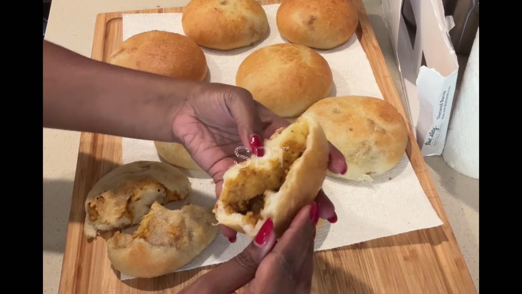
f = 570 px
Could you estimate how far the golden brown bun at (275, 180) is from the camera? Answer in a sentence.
The range from the camera to the golden brown bun at (275, 180) is 477mm.

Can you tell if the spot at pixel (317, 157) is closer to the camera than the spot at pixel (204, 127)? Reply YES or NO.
YES.

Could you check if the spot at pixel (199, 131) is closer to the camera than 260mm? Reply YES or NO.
NO.

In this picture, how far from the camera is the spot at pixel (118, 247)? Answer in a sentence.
The depth at the spot at pixel (118, 247) is 552mm.

